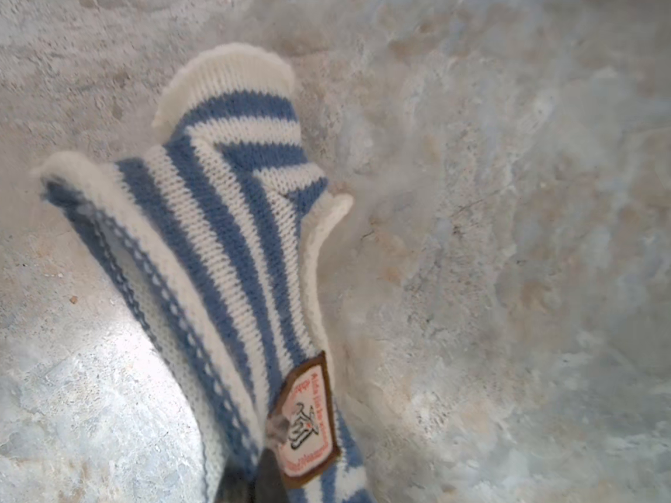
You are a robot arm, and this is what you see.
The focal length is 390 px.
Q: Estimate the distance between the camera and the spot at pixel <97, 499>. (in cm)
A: roughly 16.7 centimetres
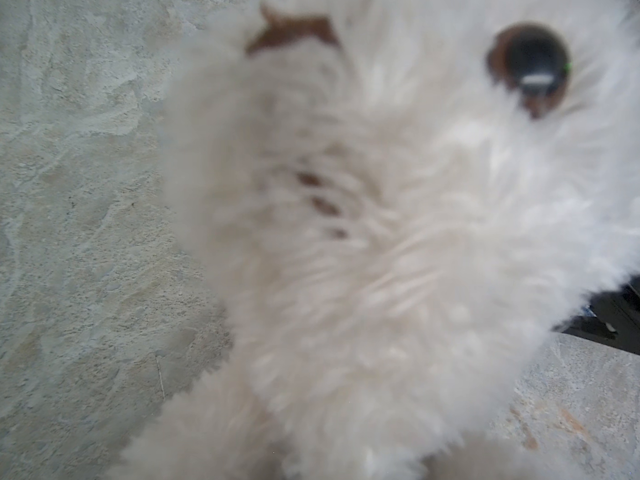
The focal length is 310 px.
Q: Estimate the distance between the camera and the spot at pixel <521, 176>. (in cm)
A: roughly 5.0 centimetres
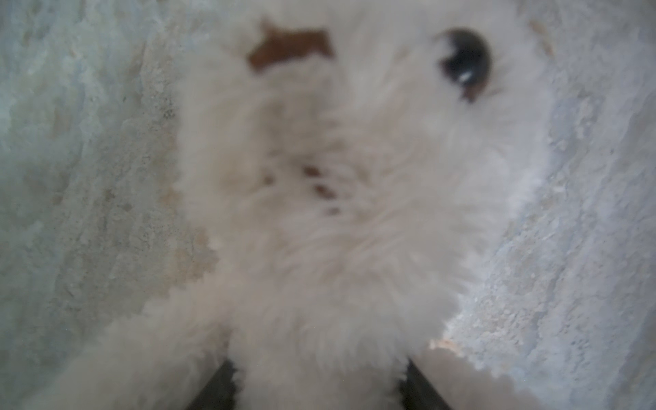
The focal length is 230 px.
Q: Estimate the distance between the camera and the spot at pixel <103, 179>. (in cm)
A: roughly 14.2 centimetres
